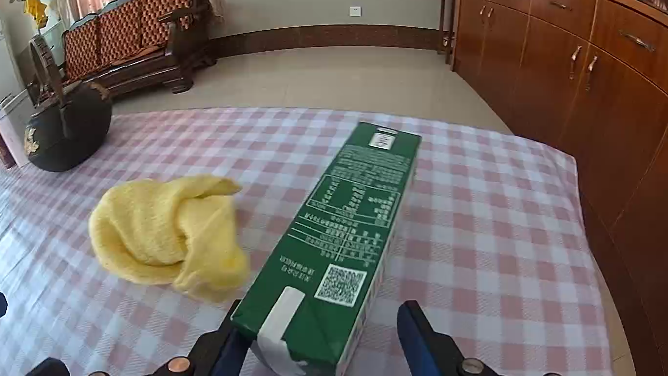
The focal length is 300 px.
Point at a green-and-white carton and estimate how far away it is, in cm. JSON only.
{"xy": [302, 311], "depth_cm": 9.3}
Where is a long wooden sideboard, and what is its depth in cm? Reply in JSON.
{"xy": [519, 23], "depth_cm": 83.2}
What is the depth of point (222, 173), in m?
0.234
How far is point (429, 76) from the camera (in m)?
1.583
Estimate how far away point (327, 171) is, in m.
0.133
